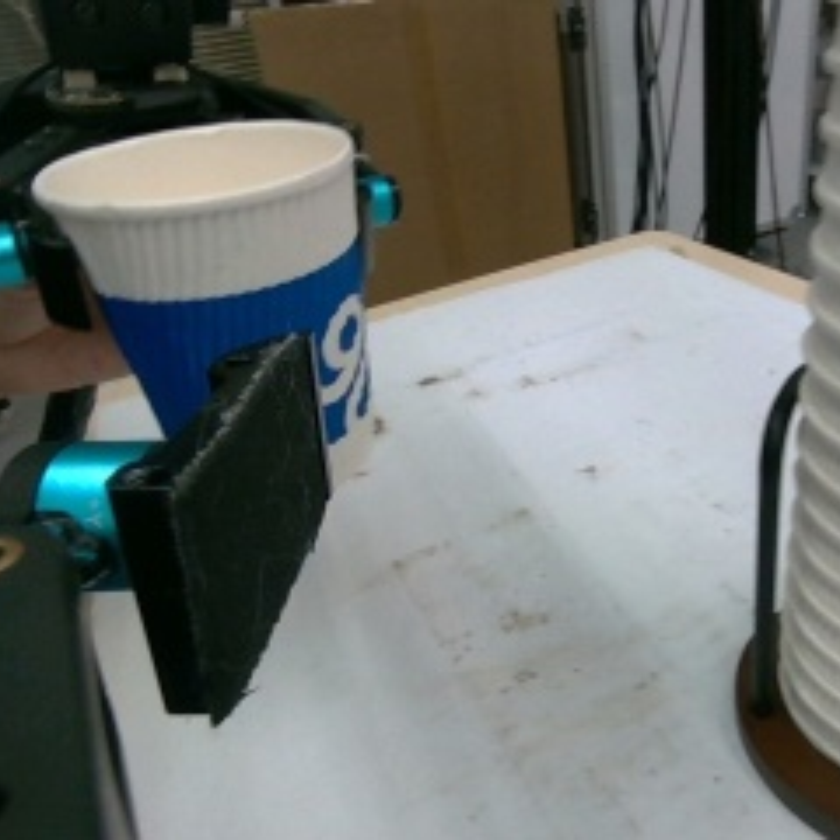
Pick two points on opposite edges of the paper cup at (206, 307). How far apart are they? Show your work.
Real span ~ 6.0 cm
Edge pixels: (108, 318), (362, 292)
Apparent span = sqrt((362 - 108)**2 + (318 - 292)**2) = 255 px
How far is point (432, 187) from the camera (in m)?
1.927
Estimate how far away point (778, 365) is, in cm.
50.7
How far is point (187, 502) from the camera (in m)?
0.070
